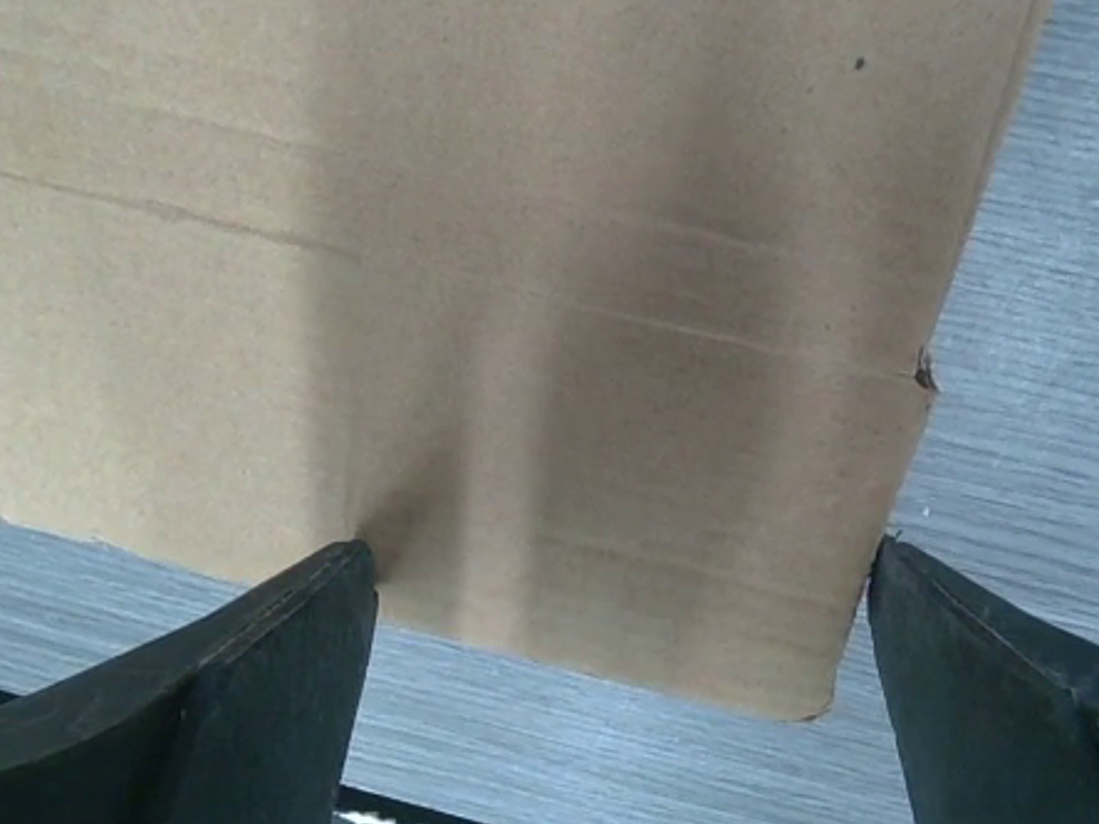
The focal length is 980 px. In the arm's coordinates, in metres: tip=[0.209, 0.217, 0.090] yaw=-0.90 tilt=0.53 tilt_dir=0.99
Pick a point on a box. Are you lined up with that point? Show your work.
Box: at (476, 204)
Going straight down, the gripper lands at: (611, 555)
Gap right in the picture ≈ -0.016 m
Gap up in the picture ≈ 0.054 m
Picture right, in the arm's axes = (cos(yaw), sin(yaw)) = (cos(-0.90), sin(-0.90)) = (0.622, -0.783)
Picture up, in the arm's axes = (-sin(yaw), cos(yaw)) = (0.783, 0.622)
Move = gap right · picture right + gap up · picture up = -0.016 · (0.622, -0.783) + 0.054 · (0.783, 0.622) = (0.032, 0.046) m
Goal = tip + move = (0.209, 0.217) + (0.032, 0.046) = (0.241, 0.263) m
Distance to move = √(0.032² + 0.046²) = 0.056 m
Lined up (within 0.02 m)? 0.056 ≥ 0.02, so no
